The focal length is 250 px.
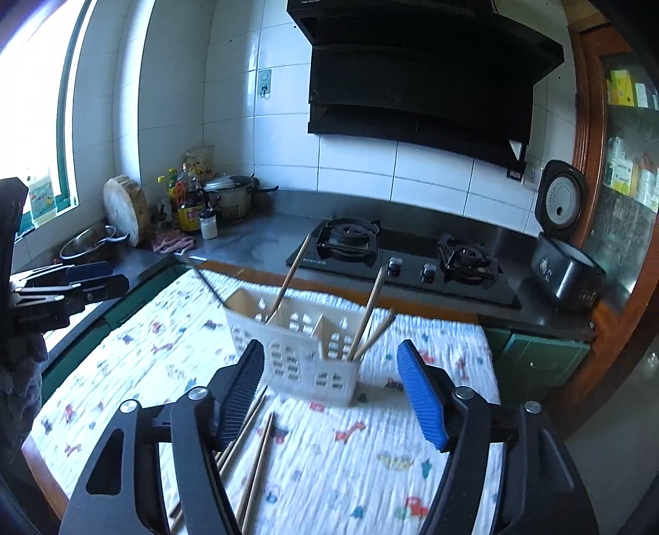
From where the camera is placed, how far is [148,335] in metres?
0.433

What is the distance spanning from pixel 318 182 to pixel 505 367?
103.2 cm

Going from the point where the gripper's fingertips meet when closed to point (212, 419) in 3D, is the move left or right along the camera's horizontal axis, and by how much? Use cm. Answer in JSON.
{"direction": "left", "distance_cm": 3.8}

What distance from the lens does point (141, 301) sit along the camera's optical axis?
26.97 inches

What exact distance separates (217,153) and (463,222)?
1.231 metres

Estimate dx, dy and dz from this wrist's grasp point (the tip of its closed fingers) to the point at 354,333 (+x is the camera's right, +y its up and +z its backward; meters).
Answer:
(0.034, -0.036, -0.208)

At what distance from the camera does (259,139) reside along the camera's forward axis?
3.384ft

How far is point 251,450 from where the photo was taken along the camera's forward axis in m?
0.271

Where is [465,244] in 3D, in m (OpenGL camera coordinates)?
(0.519, 0.137, -0.860)

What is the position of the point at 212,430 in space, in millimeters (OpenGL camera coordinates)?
(-36, -46, -62)

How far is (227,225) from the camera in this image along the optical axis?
1.012 metres

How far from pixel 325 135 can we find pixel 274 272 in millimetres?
659

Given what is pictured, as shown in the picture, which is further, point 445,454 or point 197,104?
point 197,104

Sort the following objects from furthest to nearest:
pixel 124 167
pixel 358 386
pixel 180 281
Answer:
pixel 124 167 → pixel 180 281 → pixel 358 386

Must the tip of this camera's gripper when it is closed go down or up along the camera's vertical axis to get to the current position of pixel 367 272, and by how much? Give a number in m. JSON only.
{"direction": "up", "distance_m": 0.059}

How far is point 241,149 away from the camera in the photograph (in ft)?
3.524

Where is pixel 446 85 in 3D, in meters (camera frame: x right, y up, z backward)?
(0.427, 0.706, -0.644)

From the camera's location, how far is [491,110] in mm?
636

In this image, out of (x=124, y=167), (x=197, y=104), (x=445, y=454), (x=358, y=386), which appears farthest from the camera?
(x=197, y=104)

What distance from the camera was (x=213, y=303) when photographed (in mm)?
548

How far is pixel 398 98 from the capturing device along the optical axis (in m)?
0.724

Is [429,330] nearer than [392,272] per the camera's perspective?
Yes

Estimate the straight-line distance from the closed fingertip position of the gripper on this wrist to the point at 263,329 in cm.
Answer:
18.6

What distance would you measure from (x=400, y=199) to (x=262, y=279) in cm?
69.4

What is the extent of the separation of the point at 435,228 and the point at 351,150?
485mm

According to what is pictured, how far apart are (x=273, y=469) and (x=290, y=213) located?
1.063m

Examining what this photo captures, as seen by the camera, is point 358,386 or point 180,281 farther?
point 180,281
